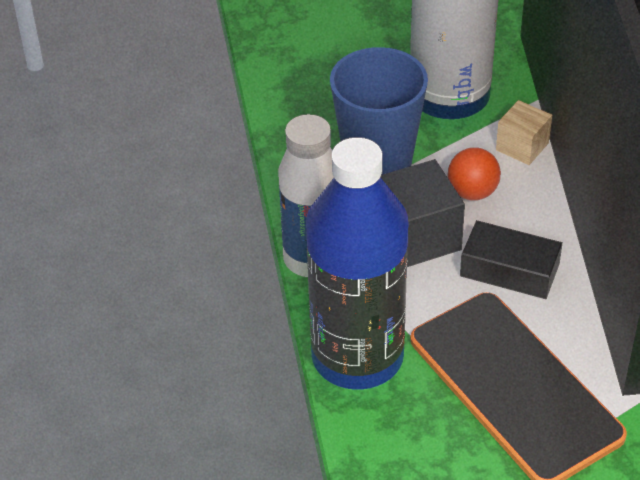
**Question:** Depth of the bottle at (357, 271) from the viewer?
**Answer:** Maybe 36.1 inches.

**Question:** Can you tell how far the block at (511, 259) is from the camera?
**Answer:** Looks like 41.3 inches.

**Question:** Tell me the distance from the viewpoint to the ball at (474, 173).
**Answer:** Maybe 43.1 inches.

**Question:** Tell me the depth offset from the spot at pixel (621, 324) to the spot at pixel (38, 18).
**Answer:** About 67.7 inches.

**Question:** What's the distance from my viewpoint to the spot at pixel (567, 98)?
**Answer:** 43.0 inches.

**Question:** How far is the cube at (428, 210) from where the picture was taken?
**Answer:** Maybe 41.3 inches.

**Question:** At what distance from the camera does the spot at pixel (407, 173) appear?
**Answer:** 42.3 inches or so.

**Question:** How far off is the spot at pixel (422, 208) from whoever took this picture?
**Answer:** Roughly 41.3 inches.

